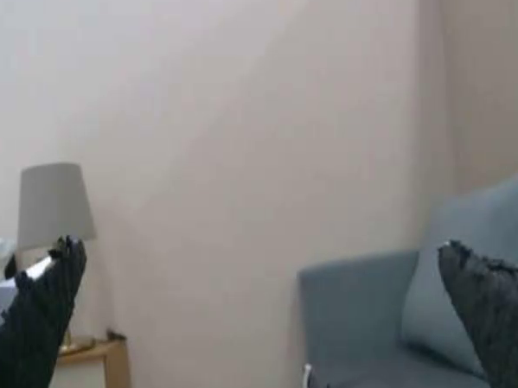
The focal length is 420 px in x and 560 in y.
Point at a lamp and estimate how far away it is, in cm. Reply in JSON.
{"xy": [54, 213], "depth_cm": 167.0}
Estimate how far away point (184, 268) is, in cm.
197.4
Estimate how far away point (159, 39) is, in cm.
194.7
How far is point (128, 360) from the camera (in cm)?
194.3
